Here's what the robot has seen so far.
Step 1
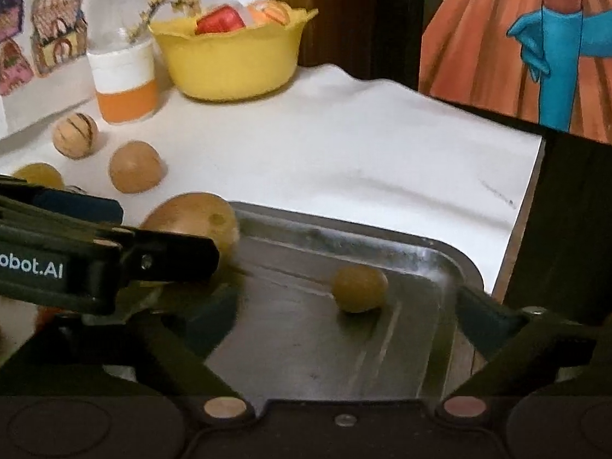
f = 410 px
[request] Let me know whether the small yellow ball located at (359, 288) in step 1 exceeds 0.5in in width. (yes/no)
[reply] Yes
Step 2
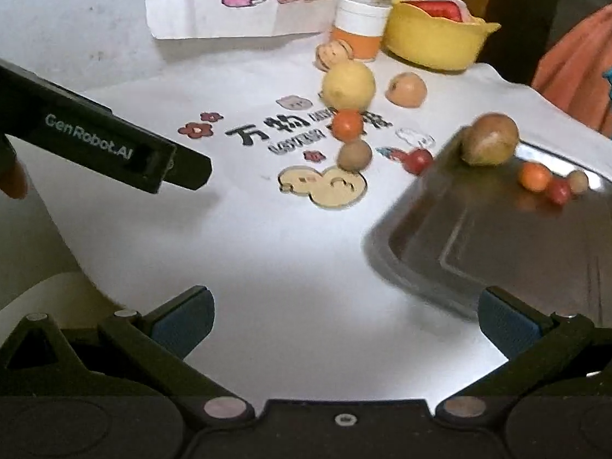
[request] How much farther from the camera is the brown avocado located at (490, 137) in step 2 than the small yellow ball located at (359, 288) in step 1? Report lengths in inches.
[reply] 6.3in
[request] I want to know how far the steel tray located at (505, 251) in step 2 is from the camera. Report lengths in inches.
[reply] 11.1in
